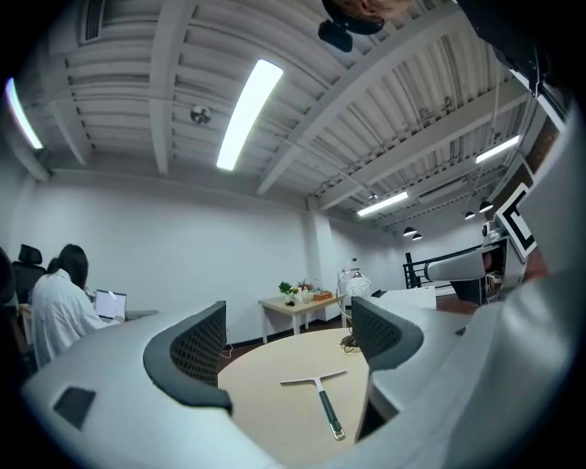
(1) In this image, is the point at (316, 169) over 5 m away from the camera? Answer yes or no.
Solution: no
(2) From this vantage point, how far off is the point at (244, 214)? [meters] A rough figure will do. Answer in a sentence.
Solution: The camera is separated from the point at (244, 214) by 2.5 m.
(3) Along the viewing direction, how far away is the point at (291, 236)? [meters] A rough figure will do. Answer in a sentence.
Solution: From the lens, the point at (291, 236) is about 3.1 m away.
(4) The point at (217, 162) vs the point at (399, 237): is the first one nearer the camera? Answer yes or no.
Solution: yes
